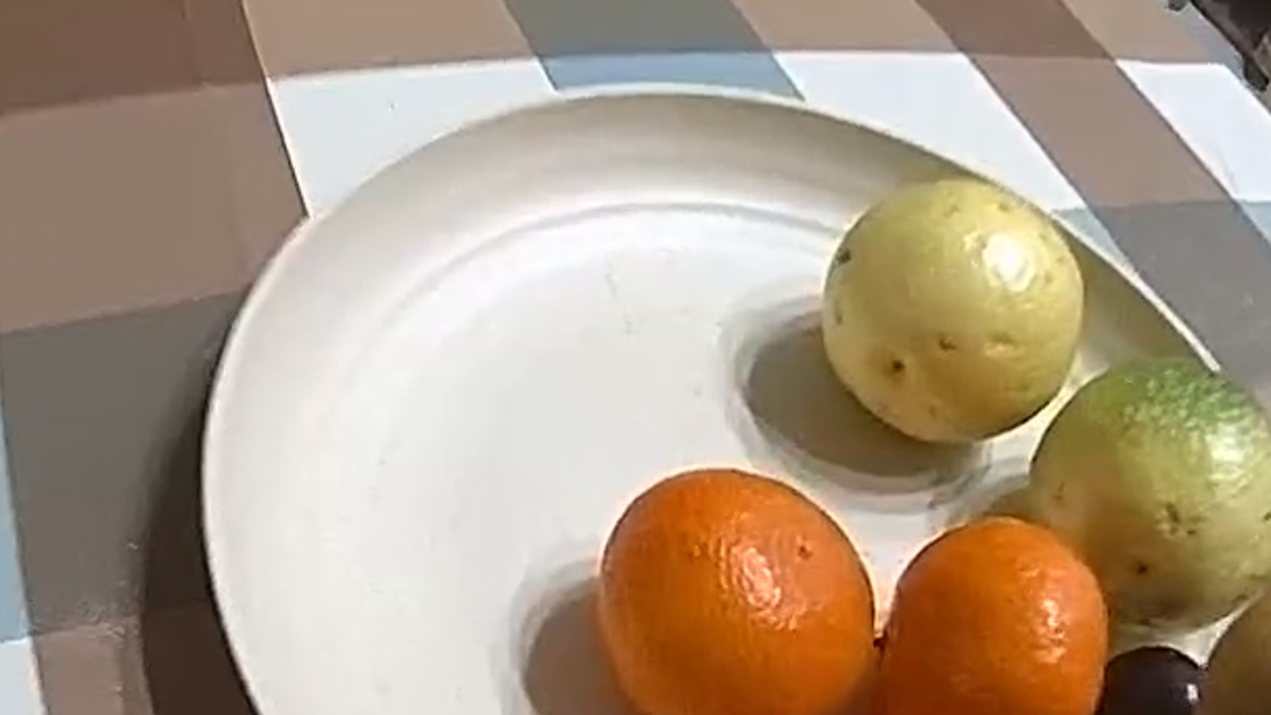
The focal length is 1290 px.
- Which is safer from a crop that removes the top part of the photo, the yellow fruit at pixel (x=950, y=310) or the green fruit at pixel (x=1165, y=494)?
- The green fruit
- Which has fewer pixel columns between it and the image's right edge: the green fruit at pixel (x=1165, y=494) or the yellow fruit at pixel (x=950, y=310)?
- The green fruit
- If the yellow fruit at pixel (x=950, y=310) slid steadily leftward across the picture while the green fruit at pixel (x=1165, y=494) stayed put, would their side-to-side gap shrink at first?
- No
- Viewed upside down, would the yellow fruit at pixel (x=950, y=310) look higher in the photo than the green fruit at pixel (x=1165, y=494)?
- No
